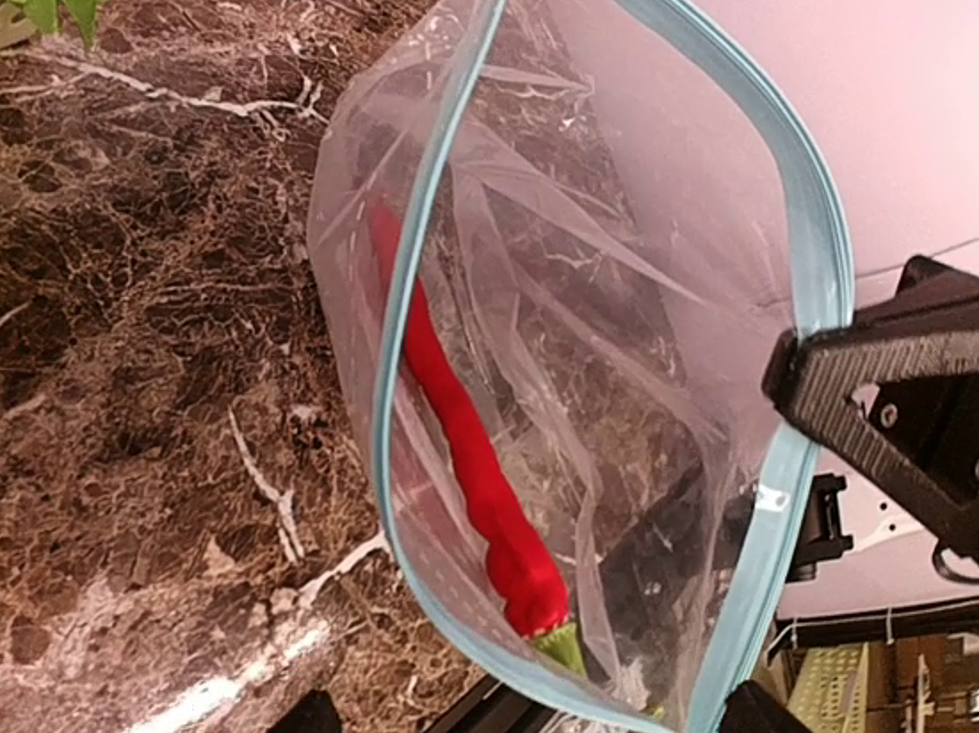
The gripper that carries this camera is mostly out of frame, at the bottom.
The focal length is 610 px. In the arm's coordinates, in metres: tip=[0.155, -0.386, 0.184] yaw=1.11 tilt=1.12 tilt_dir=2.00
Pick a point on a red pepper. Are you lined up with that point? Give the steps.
Red pepper: at (525, 577)
Spot straight below the gripper: (172, 644)
Gap right in the picture ≈ 0.080 m
Gap up in the picture ≈ 0.032 m
Picture right, in the arm's axes = (cos(yaw), sin(yaw)) = (cos(1.11), sin(1.11)) = (0.445, 0.896)
Picture up, in the arm's axes = (-sin(yaw), cos(yaw)) = (-0.896, 0.445)
Move = gap right · picture right + gap up · picture up = 0.080 · (0.445, 0.896) + 0.032 · (-0.896, 0.445) = (0.007, 0.086) m
New position = tip + move = (0.155, -0.386) + (0.007, 0.086) = (0.162, -0.300) m
Length of the move = √(0.007² + 0.086²) = 0.086 m
Lined up (within 0.02 m)? 0.086 ≥ 0.02, so no
